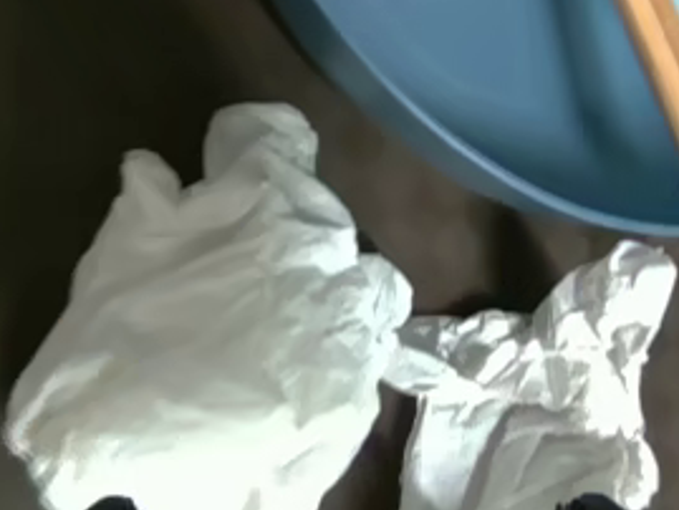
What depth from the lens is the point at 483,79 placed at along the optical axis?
0.216 metres

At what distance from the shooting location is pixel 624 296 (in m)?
0.173

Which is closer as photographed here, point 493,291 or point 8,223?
point 8,223

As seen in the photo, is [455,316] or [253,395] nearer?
[253,395]

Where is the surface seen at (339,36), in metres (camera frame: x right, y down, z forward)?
(0.000, -0.041, 0.154)

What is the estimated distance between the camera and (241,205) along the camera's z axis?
165mm

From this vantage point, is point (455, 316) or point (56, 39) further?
point (455, 316)

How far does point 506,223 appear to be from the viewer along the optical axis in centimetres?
21.9

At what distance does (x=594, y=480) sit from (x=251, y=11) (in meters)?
0.132

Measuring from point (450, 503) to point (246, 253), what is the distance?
0.232 feet

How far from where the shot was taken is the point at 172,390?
0.485 feet

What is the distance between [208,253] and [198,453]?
0.123 ft

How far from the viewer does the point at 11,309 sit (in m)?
0.167

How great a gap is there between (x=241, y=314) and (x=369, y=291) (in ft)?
0.085

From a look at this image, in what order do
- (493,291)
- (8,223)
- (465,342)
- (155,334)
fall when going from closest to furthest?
(155,334)
(8,223)
(465,342)
(493,291)

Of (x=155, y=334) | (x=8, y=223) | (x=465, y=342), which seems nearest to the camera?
(x=155, y=334)

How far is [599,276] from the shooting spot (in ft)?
0.572

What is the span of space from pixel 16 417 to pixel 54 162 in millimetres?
56

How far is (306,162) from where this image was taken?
189 mm

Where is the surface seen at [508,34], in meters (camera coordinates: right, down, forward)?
(0.046, -0.060, 0.223)

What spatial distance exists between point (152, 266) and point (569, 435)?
95 millimetres

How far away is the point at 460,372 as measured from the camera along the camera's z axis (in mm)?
187

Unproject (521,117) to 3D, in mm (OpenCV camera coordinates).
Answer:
(49, -37, 221)
